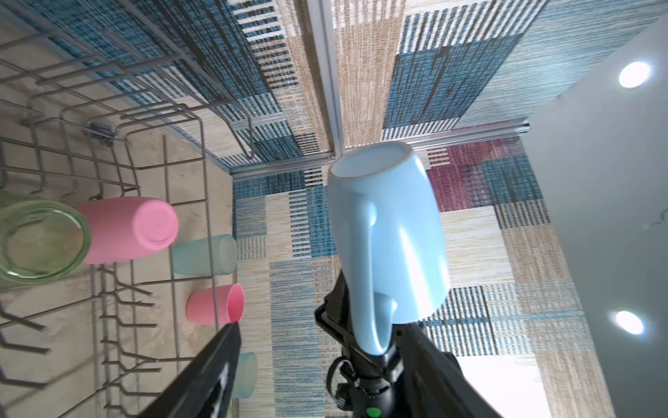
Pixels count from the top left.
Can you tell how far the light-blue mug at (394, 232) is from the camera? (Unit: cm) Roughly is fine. 14 cm
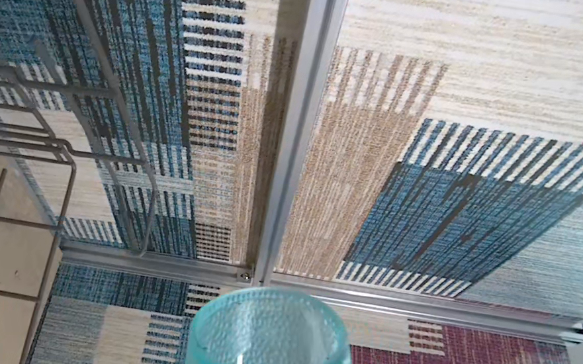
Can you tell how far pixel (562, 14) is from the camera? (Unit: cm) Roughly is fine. 41 cm
